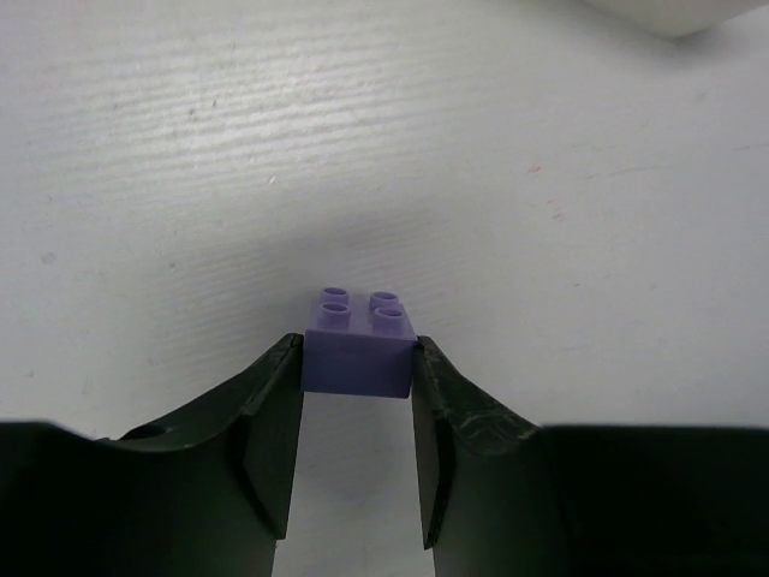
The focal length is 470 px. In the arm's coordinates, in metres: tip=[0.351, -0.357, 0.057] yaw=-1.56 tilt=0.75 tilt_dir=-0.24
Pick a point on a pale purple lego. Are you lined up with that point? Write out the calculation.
Pale purple lego: pixel (358, 349)
Spot straight below the gripper: (358, 346)
Gap right in the image ≈ -0.002 m
Gap up in the image ≈ 0.002 m
Image right, in the arm's axes = (cos(yaw), sin(yaw)) = (cos(-1.56), sin(-1.56)) = (0.011, -1.000)
Image up, in the arm's axes = (-sin(yaw), cos(yaw)) = (1.000, 0.011)
Move = gap right × image right + gap up × image up = -0.002 × (0.011, -1.000) + 0.002 × (1.000, 0.011) = (0.002, 0.002) m
New position = tip + move = (0.351, -0.357) + (0.002, 0.002) = (0.353, -0.355) m
Length of the move = √(0.002² + 0.002²) = 0.003 m
Lined up (within 0.02 m)? 0.003 < 0.02, so yes
